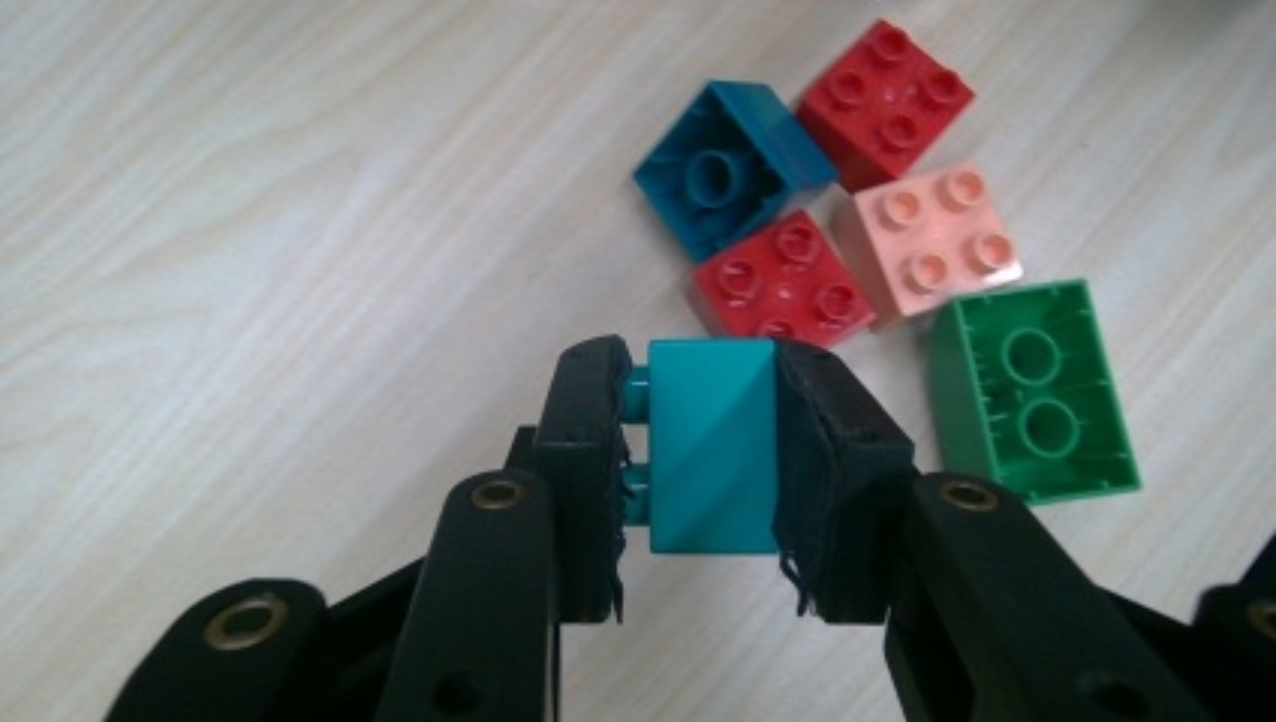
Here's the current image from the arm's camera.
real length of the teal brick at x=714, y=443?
The longest visible dimension of the teal brick at x=714, y=443 is 1.2 inches.

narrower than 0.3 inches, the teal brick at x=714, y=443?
No

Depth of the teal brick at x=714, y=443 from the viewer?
The camera is separated from the teal brick at x=714, y=443 by 3.8 inches.

